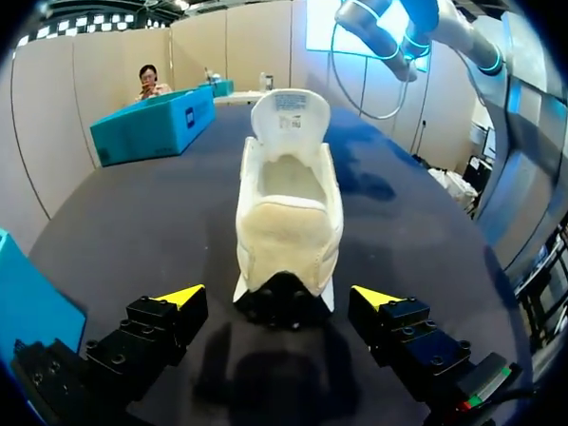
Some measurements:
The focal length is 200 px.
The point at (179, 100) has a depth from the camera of 382 millimeters.
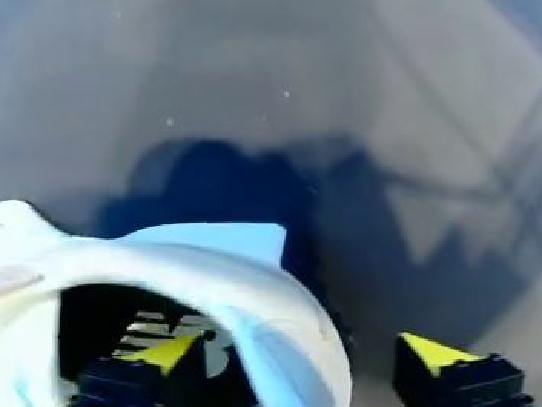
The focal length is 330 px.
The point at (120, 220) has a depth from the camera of 159 millimeters.
